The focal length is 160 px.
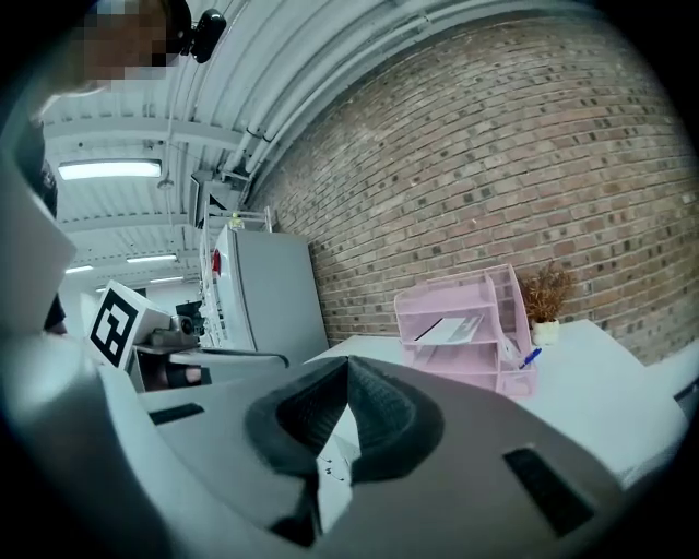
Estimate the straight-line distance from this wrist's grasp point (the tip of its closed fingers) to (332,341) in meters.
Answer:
1.151

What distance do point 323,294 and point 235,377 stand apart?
3.537ft

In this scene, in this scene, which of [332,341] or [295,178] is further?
[295,178]

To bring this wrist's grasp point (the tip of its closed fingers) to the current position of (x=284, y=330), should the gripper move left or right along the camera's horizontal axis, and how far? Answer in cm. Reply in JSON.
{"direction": "left", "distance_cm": 36.0}

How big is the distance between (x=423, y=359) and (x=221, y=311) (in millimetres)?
1249

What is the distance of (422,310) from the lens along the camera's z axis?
0.369 meters

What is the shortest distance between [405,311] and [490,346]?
0.867ft

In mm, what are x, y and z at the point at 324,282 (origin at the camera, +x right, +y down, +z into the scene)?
(-169, 50, 1160)

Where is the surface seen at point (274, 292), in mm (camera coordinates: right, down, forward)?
(-419, 95, 886)

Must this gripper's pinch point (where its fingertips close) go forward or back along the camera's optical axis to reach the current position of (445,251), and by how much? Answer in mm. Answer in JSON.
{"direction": "forward", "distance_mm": 549}

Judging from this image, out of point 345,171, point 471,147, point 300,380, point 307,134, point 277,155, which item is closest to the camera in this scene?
point 300,380

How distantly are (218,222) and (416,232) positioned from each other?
152.0cm

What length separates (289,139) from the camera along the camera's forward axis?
4.348 ft

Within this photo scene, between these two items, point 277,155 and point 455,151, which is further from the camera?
point 277,155

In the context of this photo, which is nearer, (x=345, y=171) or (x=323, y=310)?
(x=345, y=171)

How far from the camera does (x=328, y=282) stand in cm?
113.8

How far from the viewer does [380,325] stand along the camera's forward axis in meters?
0.899

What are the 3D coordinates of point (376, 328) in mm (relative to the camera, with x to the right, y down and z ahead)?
(160, 306, 921)

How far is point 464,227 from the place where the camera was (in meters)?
0.590

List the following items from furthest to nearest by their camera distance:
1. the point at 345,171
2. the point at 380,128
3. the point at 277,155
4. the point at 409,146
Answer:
the point at 277,155 > the point at 345,171 > the point at 380,128 > the point at 409,146

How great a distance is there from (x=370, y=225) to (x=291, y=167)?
3.545ft

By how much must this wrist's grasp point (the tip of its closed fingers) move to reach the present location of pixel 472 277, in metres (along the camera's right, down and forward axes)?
(0.515, -0.042, 0.478)

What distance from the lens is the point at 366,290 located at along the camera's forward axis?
942mm

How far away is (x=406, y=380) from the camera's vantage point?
0.071m

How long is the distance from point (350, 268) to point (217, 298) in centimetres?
97.6

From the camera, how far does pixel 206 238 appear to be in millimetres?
1030

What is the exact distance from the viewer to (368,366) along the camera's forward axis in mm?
96
